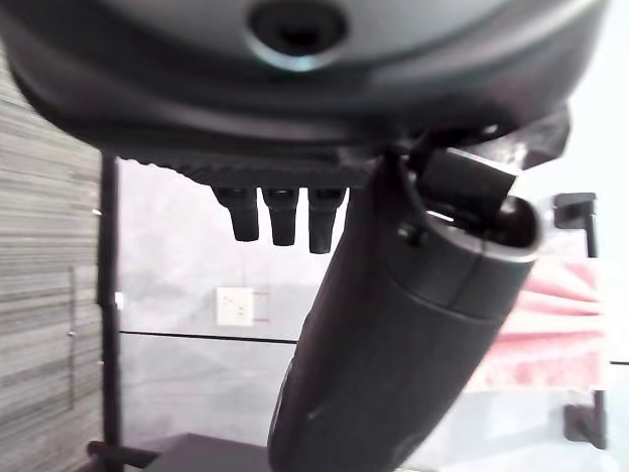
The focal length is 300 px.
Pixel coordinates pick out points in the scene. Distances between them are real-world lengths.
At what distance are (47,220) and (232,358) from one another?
0.521 metres

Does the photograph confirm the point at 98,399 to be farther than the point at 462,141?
Yes

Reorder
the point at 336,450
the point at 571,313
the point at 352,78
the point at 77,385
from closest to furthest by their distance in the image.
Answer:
the point at 352,78
the point at 336,450
the point at 571,313
the point at 77,385

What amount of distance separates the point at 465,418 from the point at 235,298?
20.38 inches

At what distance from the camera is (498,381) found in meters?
0.468

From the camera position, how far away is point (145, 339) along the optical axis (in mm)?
787

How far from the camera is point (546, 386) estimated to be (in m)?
0.447

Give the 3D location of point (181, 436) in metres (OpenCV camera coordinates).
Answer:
(-0.321, 0.487, 0.730)

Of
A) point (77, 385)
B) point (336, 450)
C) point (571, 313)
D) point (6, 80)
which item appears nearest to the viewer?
point (336, 450)

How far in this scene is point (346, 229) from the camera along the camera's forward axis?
7.0 centimetres

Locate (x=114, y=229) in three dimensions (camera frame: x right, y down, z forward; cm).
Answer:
(-53.8, -1.7, 83.3)

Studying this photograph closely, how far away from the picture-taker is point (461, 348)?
0.178ft

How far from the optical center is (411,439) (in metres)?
0.066

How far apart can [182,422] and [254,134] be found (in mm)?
892

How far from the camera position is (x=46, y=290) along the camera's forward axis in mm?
693

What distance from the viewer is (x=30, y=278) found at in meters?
0.661

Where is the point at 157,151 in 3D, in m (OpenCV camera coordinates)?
(-0.028, -0.015, 0.056)

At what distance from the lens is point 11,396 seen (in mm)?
614

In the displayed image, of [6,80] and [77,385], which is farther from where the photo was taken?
[77,385]

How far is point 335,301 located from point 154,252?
83.0cm

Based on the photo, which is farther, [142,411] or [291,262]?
[142,411]

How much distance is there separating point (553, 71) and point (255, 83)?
44 millimetres

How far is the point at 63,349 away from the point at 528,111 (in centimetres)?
96.3
